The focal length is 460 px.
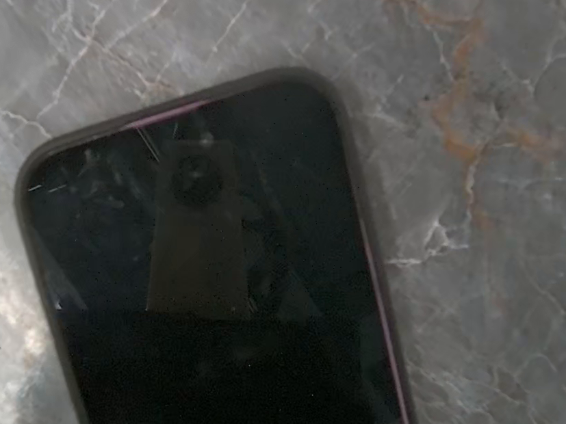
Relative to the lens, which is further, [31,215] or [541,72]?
[541,72]

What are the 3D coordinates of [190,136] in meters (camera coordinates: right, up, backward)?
(-0.021, 0.016, -0.104)

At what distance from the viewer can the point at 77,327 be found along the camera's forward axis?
0.101m

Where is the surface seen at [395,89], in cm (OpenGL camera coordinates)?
(2.4, 2.6, -11.9)

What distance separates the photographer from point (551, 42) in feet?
0.415

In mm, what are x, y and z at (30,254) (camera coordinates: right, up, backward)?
(-58, -9, -98)

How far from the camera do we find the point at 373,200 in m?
0.120

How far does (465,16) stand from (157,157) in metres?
0.076

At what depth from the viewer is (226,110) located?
10.6 centimetres

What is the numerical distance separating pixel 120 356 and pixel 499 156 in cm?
10.0

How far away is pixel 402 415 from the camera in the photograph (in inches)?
4.78

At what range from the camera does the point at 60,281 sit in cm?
9.8

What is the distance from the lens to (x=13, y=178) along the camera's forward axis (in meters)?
0.101

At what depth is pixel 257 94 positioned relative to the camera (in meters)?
0.107

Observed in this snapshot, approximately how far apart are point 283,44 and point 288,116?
1.7 cm

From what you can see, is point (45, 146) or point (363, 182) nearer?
point (45, 146)

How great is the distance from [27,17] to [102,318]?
68 millimetres

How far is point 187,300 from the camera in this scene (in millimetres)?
107

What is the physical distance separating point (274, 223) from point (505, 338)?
2.49 inches

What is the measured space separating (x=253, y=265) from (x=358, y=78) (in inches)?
1.85

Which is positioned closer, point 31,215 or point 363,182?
point 31,215
